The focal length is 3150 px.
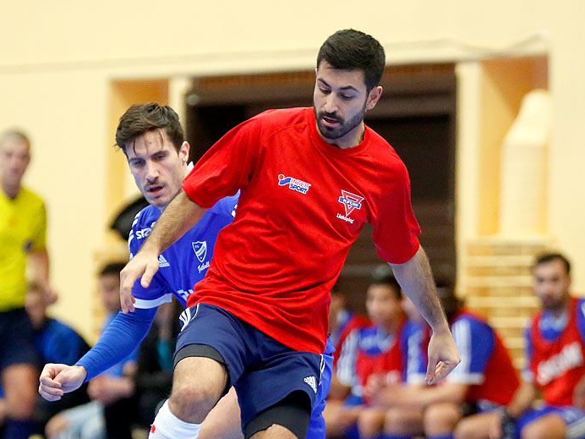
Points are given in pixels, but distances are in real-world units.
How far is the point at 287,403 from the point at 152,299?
124 centimetres

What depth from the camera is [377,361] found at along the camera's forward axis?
21151 millimetres

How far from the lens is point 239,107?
76.9ft

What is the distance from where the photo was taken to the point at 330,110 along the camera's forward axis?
8690 millimetres

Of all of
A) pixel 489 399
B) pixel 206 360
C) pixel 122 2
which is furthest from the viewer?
pixel 122 2

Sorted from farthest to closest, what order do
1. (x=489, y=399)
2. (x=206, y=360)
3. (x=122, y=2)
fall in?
1. (x=122, y=2)
2. (x=489, y=399)
3. (x=206, y=360)

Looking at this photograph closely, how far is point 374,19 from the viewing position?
21.9 meters

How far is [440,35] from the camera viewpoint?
2152 cm

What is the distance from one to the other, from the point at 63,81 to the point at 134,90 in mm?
561

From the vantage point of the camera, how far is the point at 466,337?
19763 millimetres

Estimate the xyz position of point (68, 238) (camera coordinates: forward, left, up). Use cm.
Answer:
(2397, 170, -14)

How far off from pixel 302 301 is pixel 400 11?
13121 mm

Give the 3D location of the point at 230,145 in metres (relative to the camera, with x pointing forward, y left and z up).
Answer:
(8.74, 0.17, 0.21)

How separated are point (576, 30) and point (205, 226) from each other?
11.2 meters

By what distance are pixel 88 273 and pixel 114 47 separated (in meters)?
1.72

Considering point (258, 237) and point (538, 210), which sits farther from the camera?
point (538, 210)

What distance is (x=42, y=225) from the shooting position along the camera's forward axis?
2042 centimetres

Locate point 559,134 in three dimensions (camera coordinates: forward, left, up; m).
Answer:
(20.70, -1.75, 0.55)

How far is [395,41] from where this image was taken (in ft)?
71.5

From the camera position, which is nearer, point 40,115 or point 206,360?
point 206,360

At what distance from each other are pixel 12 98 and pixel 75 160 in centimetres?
93

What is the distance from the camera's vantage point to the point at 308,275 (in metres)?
8.80

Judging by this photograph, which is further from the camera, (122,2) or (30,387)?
(122,2)
